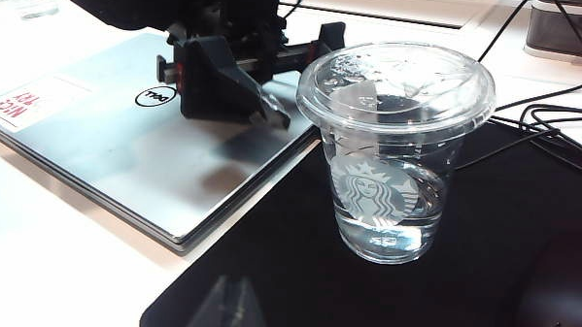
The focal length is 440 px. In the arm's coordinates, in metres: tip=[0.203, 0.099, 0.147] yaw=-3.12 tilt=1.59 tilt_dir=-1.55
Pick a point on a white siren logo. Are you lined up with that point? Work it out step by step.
White siren logo: at (373, 191)
Going straight down, the gripper lands: below the image
Offset right in the image ≈ 0.051 m
Offset up in the image ≈ 0.112 m
Image right, in the arm's axes = (cos(yaw), sin(yaw)) = (cos(-3.12), sin(-3.12)) = (-1.000, -0.022)
Image up, in the arm's axes = (-sin(yaw), cos(yaw)) = (0.022, -1.000)
Move = offset right × image right + offset up × image up = 0.051 × (-1.000, -0.022) + 0.112 × (0.022, -1.000) = (-0.049, -0.113) m
Goal = tip + move = (0.203, 0.099) + (-0.049, -0.113) = (0.154, -0.014) m
Distance to move = √((-0.049)² + (-0.113)²) = 0.123 m
Lined up (within 0.02 m)? 0.123 ≥ 0.02, so no
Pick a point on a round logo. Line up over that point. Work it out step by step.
Round logo: at (155, 97)
Going straight down, the gripper lands: below the image
Offset right in the image ≈ -0.122 m
Offset up in the image ≈ 0.318 m
Image right, in the arm's axes = (cos(yaw), sin(yaw)) = (cos(-3.12), sin(-3.12)) = (-1.000, -0.022)
Image up, in the arm's axes = (-sin(yaw), cos(yaw)) = (0.022, -1.000)
Move = offset right × image right + offset up × image up = -0.122 × (-1.000, -0.022) + 0.318 × (0.022, -1.000) = (0.129, -0.315) m
Goal = tip + move = (0.203, 0.099) + (0.129, -0.315) = (0.332, -0.216) m
Distance to move = √(0.129² + (-0.315)²) = 0.340 m
Lined up already (within 0.02 m)? 0.340 ≥ 0.02, so no
